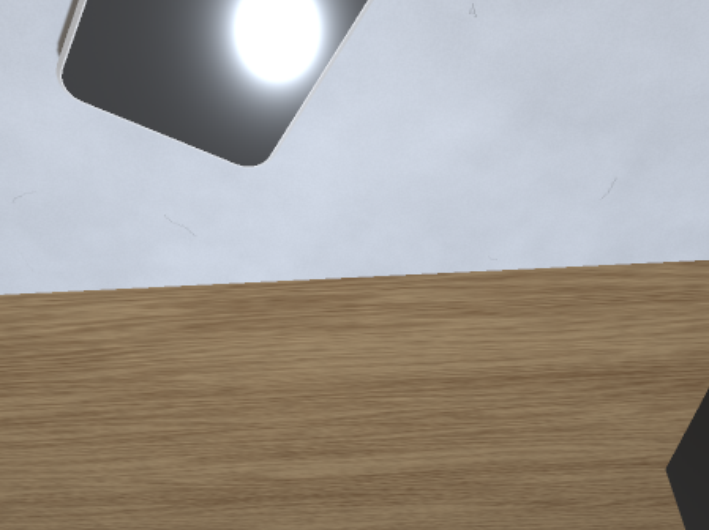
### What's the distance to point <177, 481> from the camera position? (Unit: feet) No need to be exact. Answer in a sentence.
Point <177, 481> is at a depth of 6 ft.

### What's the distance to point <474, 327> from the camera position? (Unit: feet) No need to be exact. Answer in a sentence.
Point <474, 327> is at a depth of 5 ft.

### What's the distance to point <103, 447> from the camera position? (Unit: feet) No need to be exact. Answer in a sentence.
Point <103, 447> is at a depth of 6 ft.

